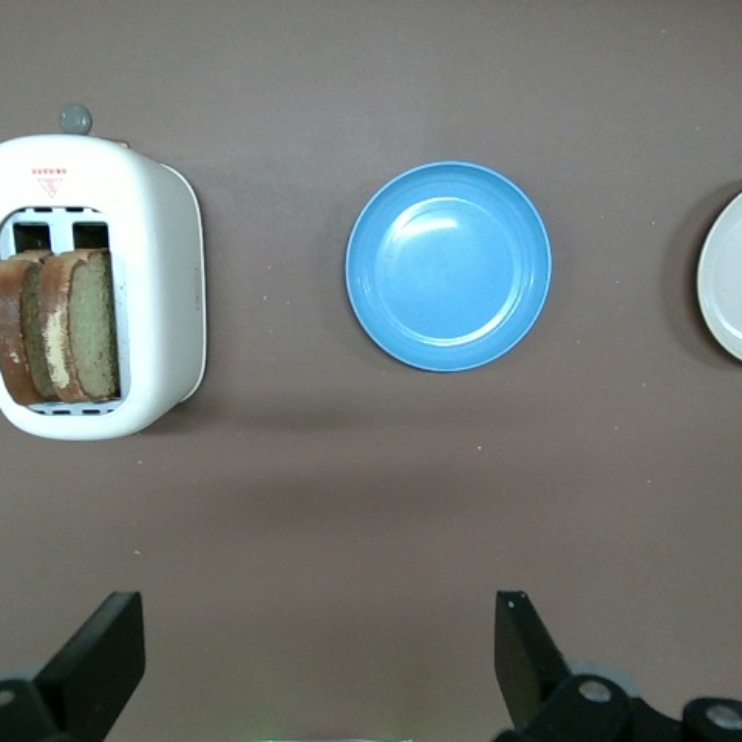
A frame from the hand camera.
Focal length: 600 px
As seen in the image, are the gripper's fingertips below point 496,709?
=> no
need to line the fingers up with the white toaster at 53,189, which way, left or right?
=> left
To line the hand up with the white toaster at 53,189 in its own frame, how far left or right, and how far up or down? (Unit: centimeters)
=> left: 20.3 cm, then up: 17.1 cm
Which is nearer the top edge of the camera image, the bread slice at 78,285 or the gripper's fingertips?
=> the bread slice at 78,285
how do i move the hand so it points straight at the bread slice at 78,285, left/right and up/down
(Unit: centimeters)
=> left: 17.4 cm, then up: 10.3 cm
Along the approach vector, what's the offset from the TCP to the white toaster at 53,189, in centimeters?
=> 26.6 cm
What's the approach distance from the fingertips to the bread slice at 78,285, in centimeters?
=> 23.5 cm
